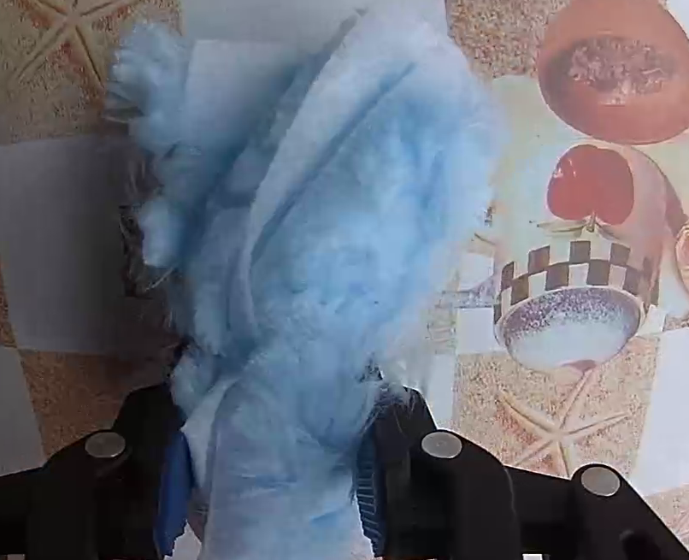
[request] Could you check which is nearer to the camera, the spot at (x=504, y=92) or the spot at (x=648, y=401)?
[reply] the spot at (x=504, y=92)
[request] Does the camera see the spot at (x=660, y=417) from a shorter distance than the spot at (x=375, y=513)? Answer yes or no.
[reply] No
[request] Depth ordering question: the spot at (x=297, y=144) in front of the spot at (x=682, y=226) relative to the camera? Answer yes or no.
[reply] Yes
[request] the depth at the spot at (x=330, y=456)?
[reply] Around 0.094m.
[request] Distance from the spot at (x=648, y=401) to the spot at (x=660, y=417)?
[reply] Around 0.010m.
